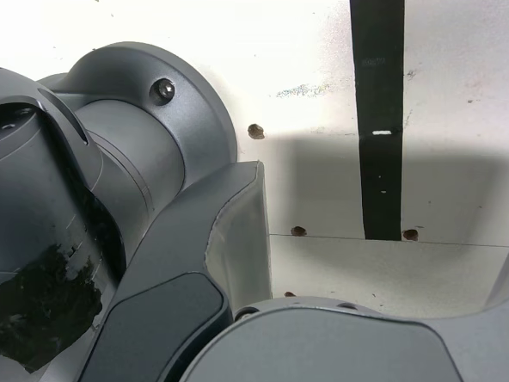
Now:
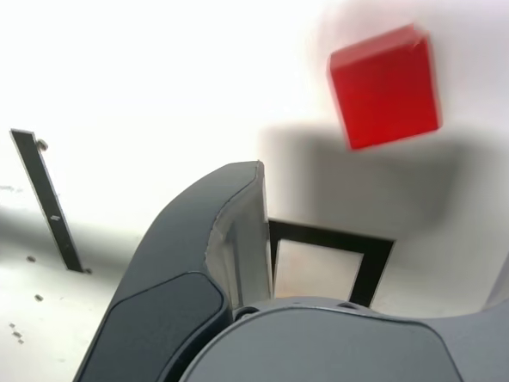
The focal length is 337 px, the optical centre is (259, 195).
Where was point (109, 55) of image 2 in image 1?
out of view
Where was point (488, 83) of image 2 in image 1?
out of view
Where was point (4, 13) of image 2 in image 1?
out of view
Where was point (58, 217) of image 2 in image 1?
[389, 130]
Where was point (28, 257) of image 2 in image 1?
[294, 228]
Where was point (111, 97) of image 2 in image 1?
out of view
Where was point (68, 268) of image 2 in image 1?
[367, 236]
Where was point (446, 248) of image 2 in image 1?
out of view
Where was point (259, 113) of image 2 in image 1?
out of view
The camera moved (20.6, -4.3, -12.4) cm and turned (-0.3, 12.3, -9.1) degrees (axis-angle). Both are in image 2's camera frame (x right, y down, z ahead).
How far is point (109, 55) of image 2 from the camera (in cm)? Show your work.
Same point in image 1: out of view, so can't triangulate
Depth ≈ 20.0 cm
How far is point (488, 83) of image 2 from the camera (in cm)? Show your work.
Same point in image 1: out of view, so can't triangulate
Depth ≈ 16.6 cm
